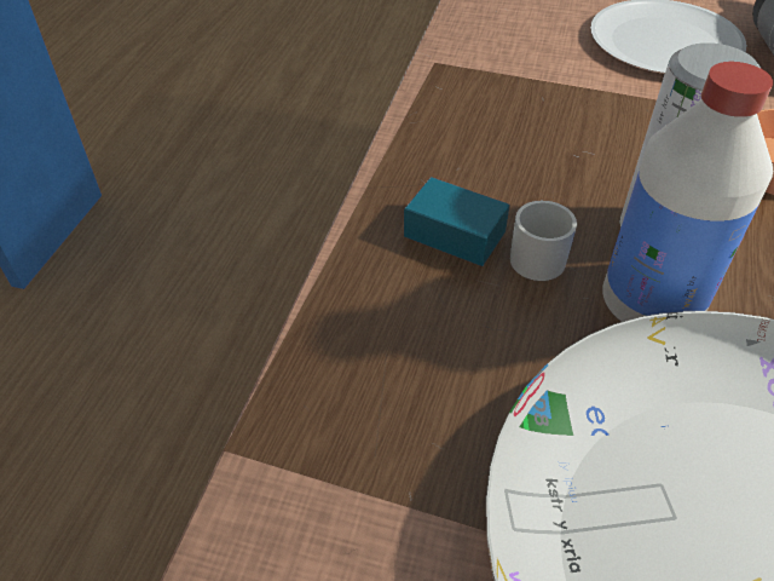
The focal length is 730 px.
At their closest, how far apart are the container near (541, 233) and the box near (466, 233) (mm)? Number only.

11

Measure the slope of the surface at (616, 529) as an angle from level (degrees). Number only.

0

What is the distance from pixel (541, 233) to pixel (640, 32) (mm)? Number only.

328

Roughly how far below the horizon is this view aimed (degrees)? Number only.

47

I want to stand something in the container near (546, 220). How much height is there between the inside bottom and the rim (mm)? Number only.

31

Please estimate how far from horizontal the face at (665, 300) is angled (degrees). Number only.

90

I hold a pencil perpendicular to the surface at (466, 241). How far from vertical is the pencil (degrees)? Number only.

90

